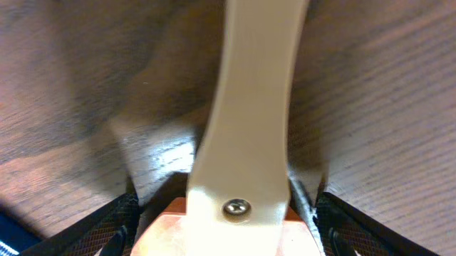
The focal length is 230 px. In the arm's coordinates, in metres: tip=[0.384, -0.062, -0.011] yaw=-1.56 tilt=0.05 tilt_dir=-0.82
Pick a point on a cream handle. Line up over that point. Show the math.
Cream handle: pixel (239, 167)
Where the gripper would land: (225, 211)
Gap right in the picture ~ 0.004 m
Gap up in the picture ~ 0.031 m
Picture right, in the arm's axes = (cos(yaw), sin(yaw)) = (cos(-1.56), sin(-1.56)) = (0.011, -1.000)
Picture up, in the arm's axes = (-sin(yaw), cos(yaw)) = (1.000, 0.011)
Move = gap right * picture right + gap up * picture up = 0.004 * (0.011, -1.000) + 0.031 * (1.000, 0.011) = (0.031, -0.004) m
New position = tip + move = (0.384, -0.062) + (0.031, -0.004) = (0.415, -0.066) m
Length of the move = sqrt(0.031**2 + (-0.004)**2) = 0.031 m
Lined up to begin with (within 0.02 m)? 0.031 >= 0.02, so no
